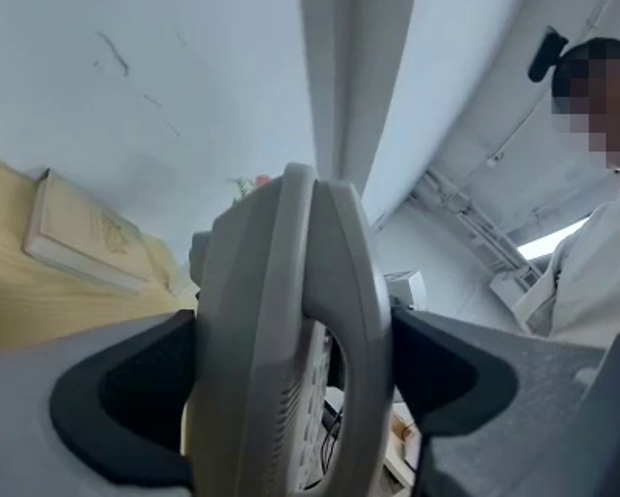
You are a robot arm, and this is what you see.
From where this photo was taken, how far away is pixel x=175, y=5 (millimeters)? 199mm from the camera.
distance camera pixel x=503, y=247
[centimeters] 281.1cm, roughly.
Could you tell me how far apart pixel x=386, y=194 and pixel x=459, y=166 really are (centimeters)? Straight line: 145.2cm.
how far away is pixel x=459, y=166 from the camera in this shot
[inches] It's 93.6in away.
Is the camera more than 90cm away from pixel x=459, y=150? yes
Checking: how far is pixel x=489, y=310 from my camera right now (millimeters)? Its depth is about 3284mm.
